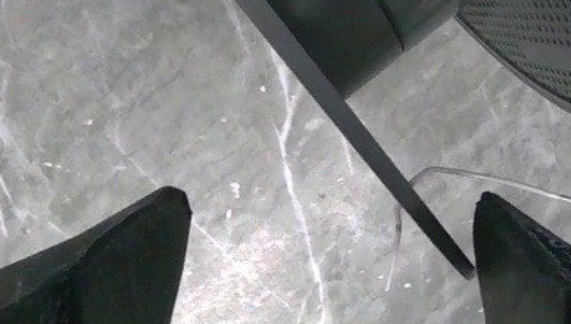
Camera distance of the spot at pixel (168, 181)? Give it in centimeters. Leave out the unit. 30.5
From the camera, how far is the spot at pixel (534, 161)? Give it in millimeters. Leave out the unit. 313
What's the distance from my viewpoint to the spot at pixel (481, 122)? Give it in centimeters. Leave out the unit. 30.6
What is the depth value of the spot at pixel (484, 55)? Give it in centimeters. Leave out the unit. 29.6
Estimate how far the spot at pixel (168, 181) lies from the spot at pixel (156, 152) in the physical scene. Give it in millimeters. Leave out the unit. 15
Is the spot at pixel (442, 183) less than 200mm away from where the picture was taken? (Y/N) N.
